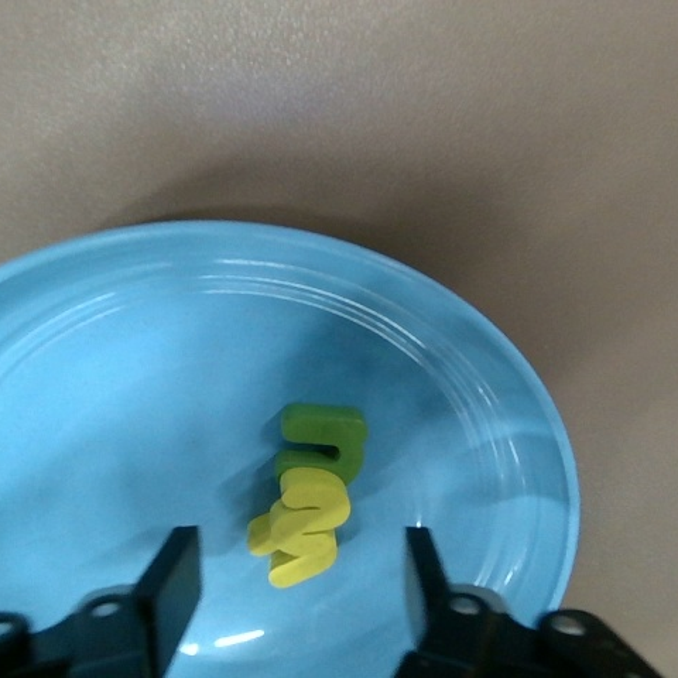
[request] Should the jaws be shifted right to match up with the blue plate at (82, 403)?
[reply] No.
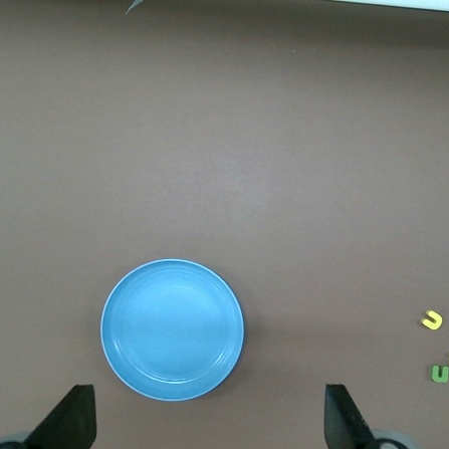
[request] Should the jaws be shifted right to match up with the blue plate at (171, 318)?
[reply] No.
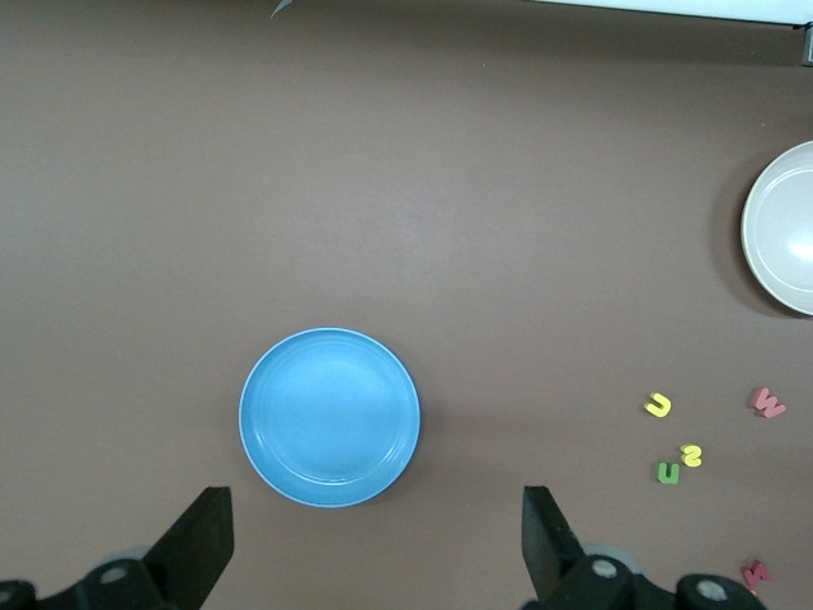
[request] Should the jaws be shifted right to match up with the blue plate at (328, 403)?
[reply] No.
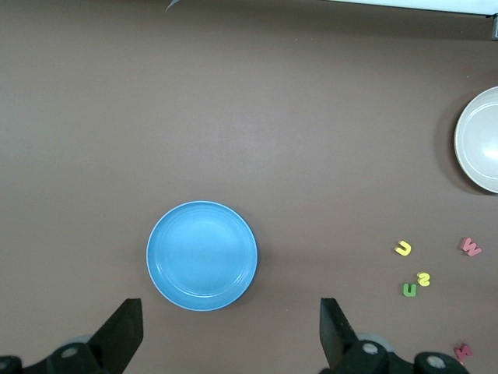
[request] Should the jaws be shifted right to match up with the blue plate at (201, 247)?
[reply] No.
